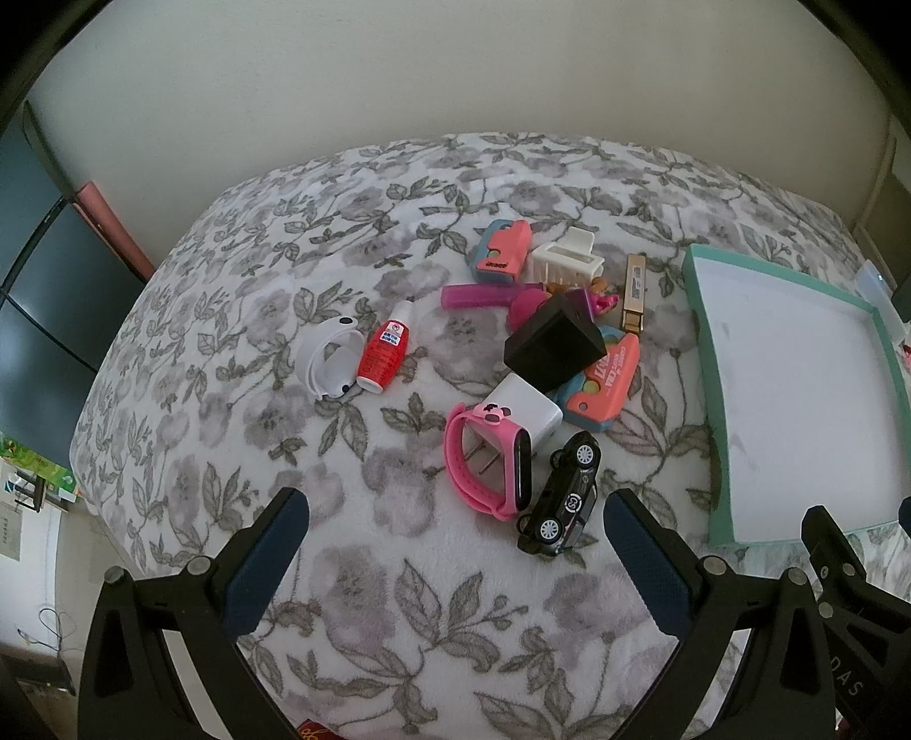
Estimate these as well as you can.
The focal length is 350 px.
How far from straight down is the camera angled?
32 degrees
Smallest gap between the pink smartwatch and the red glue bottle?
6.2 centimeters
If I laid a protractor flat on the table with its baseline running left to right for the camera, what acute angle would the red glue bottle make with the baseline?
75 degrees
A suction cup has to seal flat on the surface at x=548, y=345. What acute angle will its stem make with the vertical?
67 degrees
